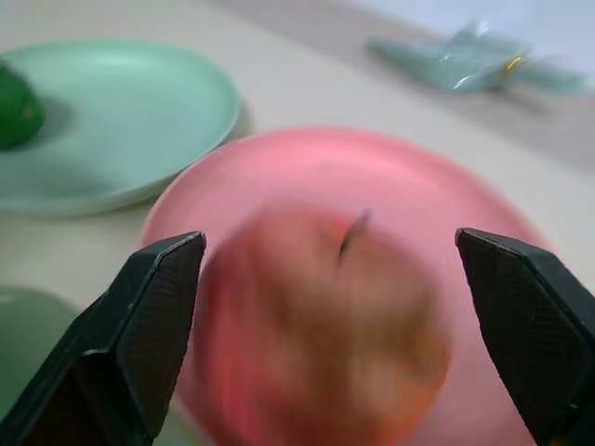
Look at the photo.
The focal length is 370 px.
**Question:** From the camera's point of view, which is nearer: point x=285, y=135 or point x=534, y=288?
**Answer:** point x=534, y=288

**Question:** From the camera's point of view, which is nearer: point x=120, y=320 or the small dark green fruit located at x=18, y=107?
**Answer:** point x=120, y=320

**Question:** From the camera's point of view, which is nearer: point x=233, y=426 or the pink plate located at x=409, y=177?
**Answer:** point x=233, y=426

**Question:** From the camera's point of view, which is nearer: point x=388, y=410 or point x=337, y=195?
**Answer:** point x=388, y=410

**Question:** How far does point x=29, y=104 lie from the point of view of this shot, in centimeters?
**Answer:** approx. 22.8 cm

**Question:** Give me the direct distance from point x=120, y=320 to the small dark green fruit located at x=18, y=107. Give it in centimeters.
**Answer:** approx. 22.9 cm

